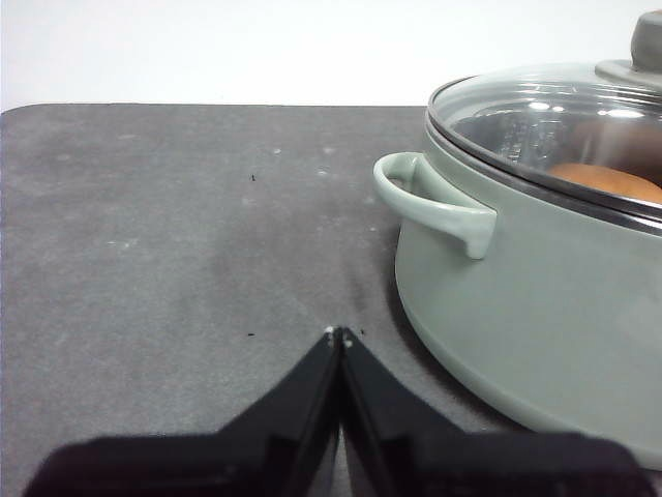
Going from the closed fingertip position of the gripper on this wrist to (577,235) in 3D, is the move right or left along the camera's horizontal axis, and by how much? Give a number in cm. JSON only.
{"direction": "right", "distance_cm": 9.2}

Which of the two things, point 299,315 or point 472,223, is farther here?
point 299,315

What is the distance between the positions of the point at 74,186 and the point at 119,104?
0.29 meters

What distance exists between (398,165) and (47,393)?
0.748 ft

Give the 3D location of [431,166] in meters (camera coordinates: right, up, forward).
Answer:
(0.047, 0.042, 0.239)

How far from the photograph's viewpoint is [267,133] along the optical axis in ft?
2.07

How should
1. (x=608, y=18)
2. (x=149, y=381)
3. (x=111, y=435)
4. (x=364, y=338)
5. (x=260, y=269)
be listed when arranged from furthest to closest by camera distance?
(x=608, y=18) → (x=260, y=269) → (x=364, y=338) → (x=149, y=381) → (x=111, y=435)

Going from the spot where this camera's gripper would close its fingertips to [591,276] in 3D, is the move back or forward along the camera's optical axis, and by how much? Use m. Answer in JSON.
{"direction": "forward", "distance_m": 0.050}

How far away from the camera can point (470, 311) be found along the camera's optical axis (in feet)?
0.76

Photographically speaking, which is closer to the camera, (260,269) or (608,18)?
(260,269)

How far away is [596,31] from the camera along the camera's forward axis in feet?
2.44

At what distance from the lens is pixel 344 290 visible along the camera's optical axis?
0.35 meters

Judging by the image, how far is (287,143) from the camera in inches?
23.65

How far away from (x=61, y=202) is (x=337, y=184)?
0.27 m

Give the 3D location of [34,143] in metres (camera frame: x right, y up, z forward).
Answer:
(-0.364, 0.127, 0.565)

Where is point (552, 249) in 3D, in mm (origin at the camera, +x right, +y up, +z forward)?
(86, 0, 190)

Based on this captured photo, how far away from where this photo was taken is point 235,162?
0.54 meters

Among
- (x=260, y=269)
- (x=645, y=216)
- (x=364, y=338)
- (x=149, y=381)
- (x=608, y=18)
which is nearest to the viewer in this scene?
(x=645, y=216)

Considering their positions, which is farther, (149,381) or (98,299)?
(98,299)

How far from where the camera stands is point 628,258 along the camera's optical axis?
0.568 ft

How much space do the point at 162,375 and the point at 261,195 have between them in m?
0.24

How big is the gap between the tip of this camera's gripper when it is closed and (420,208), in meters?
0.09

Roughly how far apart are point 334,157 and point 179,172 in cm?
17.9

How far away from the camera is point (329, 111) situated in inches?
28.68

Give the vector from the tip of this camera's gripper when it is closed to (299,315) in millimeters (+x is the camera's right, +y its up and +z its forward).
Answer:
(-27, -19, 190)

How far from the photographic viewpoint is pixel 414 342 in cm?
30.6

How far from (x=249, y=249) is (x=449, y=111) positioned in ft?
0.64
